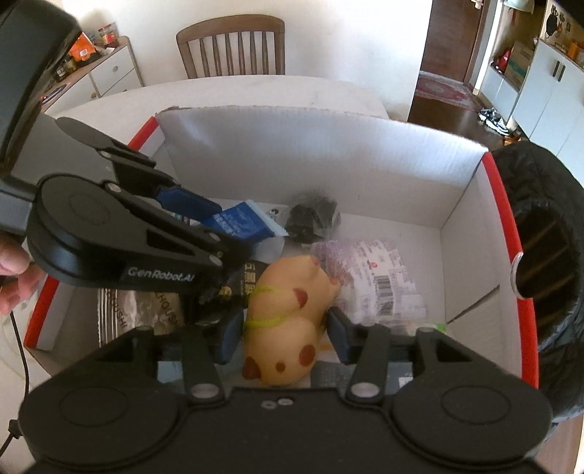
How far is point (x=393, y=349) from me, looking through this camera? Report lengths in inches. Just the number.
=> 3.2
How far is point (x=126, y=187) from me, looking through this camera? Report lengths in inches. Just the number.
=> 5.8
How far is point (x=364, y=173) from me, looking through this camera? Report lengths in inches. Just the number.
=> 8.5
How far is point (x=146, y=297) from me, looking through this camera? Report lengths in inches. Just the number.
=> 6.5
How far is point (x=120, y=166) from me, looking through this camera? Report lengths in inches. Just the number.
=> 5.2
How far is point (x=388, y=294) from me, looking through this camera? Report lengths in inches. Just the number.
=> 6.6
